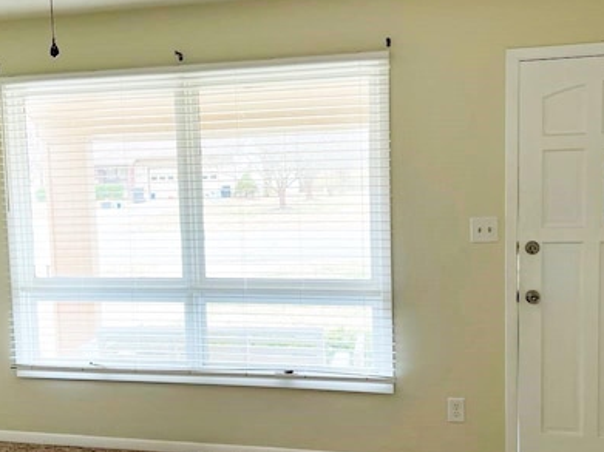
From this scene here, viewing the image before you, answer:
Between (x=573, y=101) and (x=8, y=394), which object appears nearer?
(x=573, y=101)

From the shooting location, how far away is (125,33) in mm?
3262

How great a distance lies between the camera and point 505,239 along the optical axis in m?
3.08

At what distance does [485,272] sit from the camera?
312 cm

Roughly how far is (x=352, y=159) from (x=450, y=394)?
122cm

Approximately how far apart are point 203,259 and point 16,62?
146 centimetres

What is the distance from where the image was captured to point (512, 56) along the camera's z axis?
3.00 metres

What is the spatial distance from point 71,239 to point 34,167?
43 cm

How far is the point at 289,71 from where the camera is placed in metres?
3.13

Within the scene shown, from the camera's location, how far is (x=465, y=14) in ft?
9.92

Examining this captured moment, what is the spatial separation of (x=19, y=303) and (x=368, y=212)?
196 cm

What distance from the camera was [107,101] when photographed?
3275mm

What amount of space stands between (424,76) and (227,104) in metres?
0.94

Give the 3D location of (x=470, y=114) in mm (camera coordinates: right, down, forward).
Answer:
(763, -508, 3062)

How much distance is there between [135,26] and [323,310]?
5.65 ft

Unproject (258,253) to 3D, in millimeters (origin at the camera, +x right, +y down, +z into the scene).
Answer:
(-220, 139, 3249)

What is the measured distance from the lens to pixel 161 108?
324cm

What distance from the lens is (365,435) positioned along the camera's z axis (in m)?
3.26

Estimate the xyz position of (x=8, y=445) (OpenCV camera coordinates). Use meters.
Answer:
(-1.64, 1.23, 3.50)

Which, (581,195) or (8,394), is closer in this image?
(581,195)
